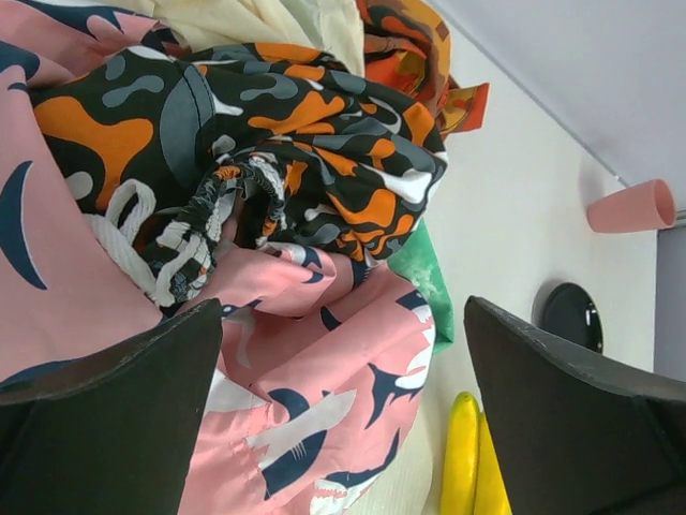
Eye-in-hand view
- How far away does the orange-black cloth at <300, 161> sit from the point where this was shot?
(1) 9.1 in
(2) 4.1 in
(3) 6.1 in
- (1) 9.1 in
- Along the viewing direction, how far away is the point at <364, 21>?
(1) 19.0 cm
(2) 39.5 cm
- (2) 39.5 cm
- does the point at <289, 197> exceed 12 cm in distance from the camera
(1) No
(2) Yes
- (2) Yes
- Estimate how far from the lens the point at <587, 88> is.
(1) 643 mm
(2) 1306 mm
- (1) 643 mm
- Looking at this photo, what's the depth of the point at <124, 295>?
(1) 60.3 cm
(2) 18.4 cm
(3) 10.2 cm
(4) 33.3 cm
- (2) 18.4 cm
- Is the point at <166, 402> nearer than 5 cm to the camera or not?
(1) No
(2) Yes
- (1) No
